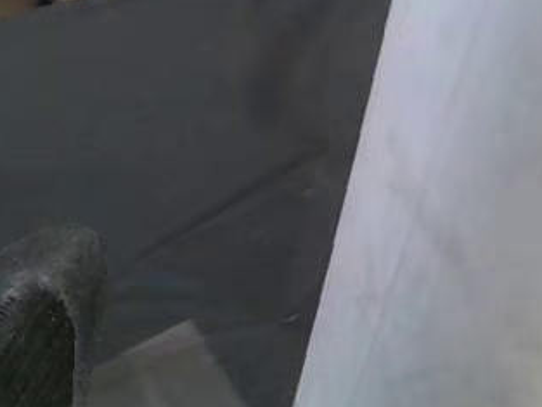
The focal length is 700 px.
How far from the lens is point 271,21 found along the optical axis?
13.86 inches

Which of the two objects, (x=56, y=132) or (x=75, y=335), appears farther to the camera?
(x=56, y=132)

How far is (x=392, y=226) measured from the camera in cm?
6.2

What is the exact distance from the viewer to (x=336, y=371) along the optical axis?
0.075 m

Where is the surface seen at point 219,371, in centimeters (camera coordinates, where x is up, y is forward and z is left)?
(-4.9, 20.9, 1.5)

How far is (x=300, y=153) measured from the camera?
0.283m

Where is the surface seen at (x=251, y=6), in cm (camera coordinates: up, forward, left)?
(10.4, 36.0, 1.0)

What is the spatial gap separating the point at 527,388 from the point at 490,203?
1.9 cm

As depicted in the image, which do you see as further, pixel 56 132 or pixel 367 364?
pixel 56 132

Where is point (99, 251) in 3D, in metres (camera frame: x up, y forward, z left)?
(-0.006, 0.091, 0.022)

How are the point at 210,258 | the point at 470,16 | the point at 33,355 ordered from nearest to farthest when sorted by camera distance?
the point at 470,16 → the point at 33,355 → the point at 210,258

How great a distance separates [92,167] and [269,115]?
80 mm

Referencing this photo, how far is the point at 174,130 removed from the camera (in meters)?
0.280

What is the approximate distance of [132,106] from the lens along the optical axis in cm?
28.6

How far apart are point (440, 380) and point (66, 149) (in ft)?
0.723

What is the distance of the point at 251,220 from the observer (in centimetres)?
25.3

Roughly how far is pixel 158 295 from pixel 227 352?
0.029 meters

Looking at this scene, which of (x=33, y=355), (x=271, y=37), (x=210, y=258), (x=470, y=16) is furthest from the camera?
(x=271, y=37)

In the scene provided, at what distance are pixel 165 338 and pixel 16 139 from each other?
0.337 feet

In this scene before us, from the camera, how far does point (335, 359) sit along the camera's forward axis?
75 mm

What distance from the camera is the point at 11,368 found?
0.070 meters

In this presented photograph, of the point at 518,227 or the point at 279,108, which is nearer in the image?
the point at 518,227
